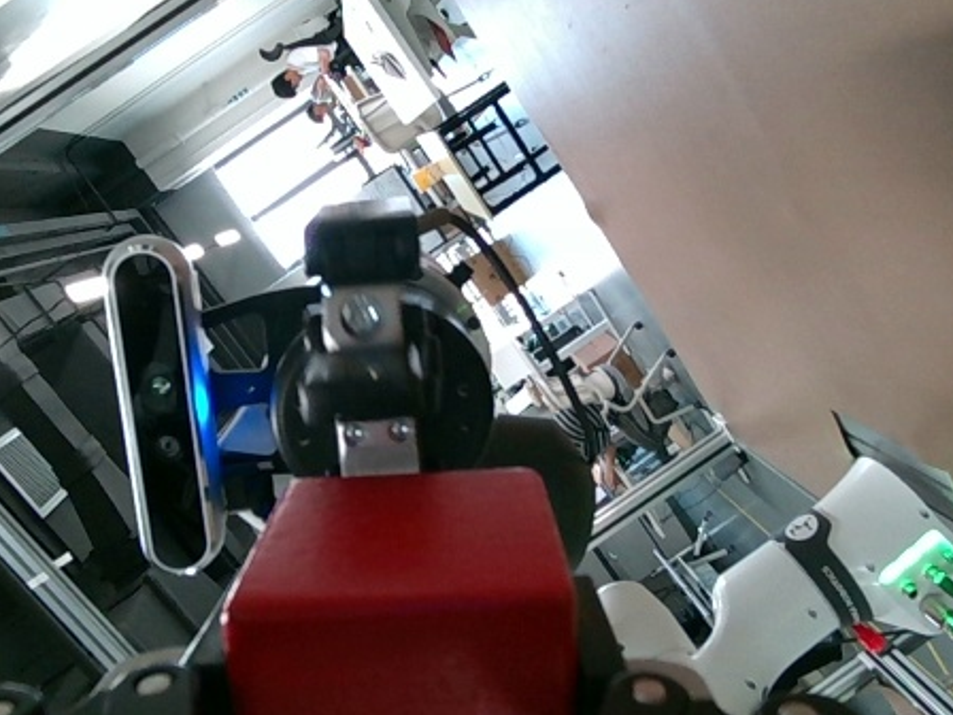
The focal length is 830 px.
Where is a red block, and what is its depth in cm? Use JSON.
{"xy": [400, 645], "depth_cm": 11.9}
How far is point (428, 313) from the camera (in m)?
0.206
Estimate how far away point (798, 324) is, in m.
0.868
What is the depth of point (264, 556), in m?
0.132
